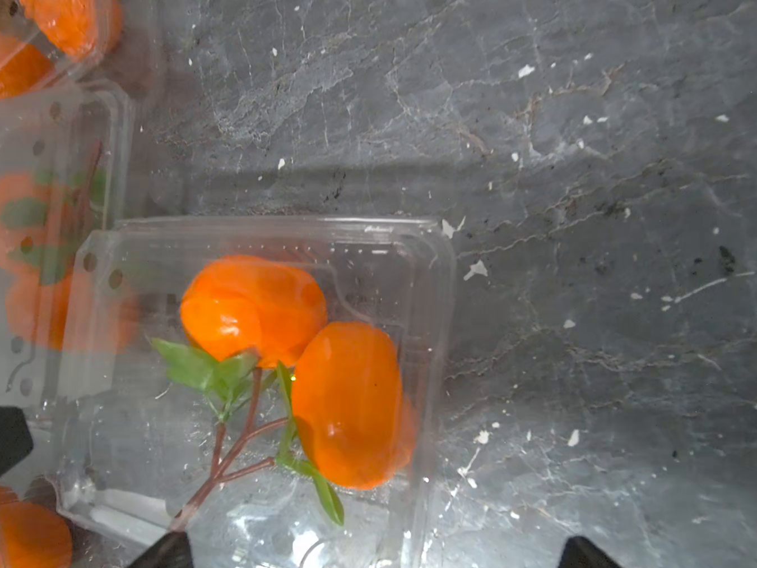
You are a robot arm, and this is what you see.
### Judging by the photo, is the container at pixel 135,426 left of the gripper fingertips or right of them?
Left.

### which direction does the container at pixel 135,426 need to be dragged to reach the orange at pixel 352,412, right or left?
Right.

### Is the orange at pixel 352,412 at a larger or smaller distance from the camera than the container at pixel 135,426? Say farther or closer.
Closer.

